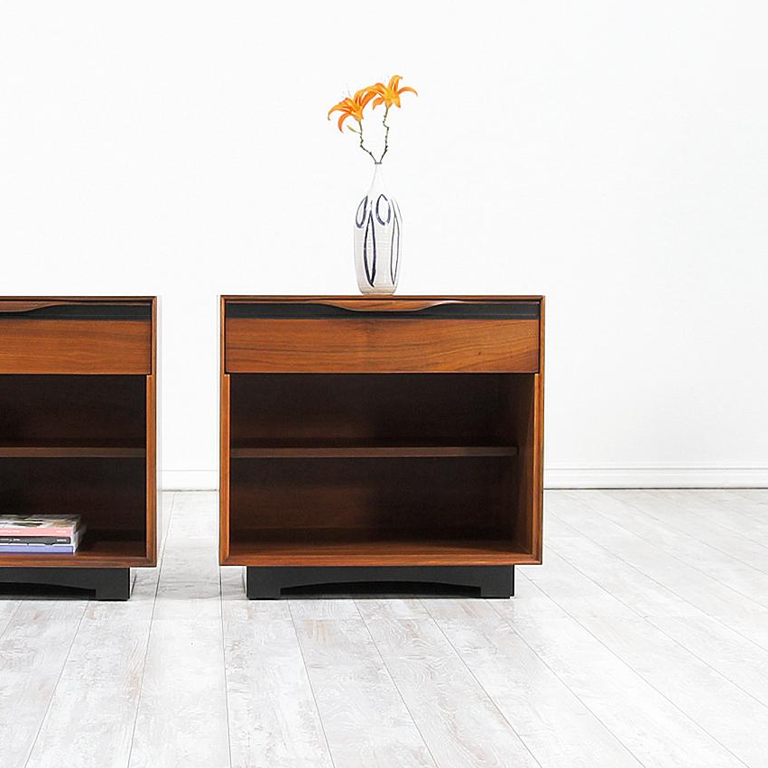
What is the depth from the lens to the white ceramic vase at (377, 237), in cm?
277.5
